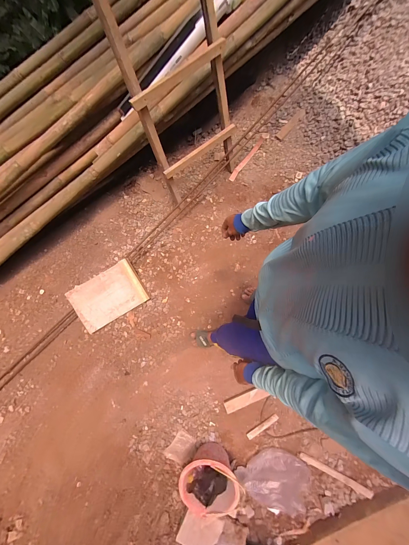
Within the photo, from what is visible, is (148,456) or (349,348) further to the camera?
(148,456)

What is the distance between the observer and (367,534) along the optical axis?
1.091m

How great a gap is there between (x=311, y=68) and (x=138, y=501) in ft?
8.960

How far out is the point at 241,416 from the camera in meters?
1.353

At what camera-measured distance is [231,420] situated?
1.345m

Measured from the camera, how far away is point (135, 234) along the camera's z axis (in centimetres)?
157.3

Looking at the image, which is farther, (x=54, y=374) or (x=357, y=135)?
(x=54, y=374)

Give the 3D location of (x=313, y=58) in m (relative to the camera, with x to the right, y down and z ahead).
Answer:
(0.615, -1.212, 1.292)

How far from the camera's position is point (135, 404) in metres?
1.445

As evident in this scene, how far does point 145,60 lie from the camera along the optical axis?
1.102m

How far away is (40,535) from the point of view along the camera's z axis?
1.329 metres

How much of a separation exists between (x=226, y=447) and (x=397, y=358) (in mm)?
1494

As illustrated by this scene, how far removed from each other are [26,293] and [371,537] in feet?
7.794

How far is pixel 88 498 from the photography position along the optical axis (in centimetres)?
134.5

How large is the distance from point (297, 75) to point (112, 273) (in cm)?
161.5

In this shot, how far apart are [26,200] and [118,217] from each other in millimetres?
550

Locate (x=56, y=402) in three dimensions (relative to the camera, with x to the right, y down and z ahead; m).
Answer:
(-0.963, 0.851, 1.491)

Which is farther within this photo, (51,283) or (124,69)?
(51,283)

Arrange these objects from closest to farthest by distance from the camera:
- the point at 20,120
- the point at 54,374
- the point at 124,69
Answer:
the point at 124,69, the point at 20,120, the point at 54,374

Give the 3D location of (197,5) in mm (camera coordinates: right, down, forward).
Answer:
(-23, -942, 805)

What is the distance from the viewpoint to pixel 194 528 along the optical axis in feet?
4.276

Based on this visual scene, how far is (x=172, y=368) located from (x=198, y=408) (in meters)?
0.283

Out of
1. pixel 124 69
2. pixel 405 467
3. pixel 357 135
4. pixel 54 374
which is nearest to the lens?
pixel 405 467
